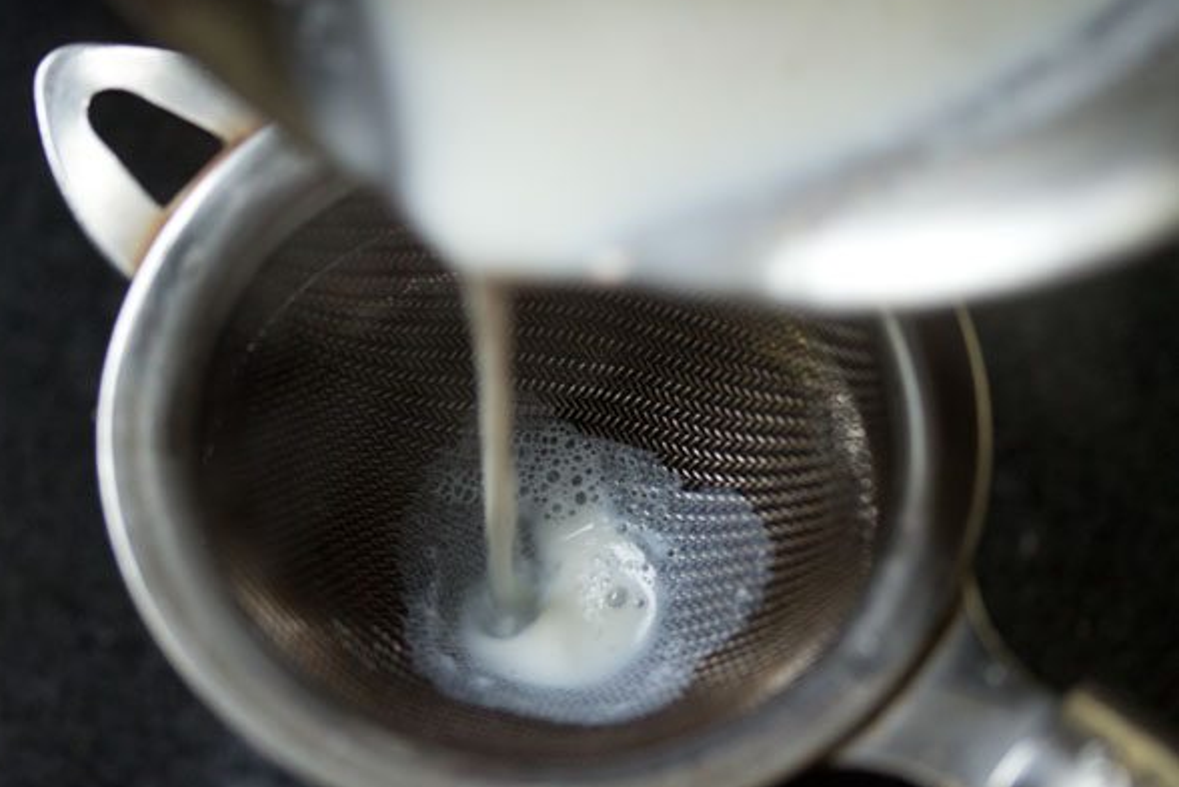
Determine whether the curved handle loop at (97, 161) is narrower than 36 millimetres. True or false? True.
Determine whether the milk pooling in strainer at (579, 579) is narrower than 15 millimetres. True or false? False.
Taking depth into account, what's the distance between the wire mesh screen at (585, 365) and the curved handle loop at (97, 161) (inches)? Roughly 2 inches.
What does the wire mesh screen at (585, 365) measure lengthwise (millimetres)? Roughly 64 millimetres.
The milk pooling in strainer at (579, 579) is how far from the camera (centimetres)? Roughly 25 centimetres.
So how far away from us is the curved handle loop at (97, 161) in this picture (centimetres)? Roughly 22 centimetres.
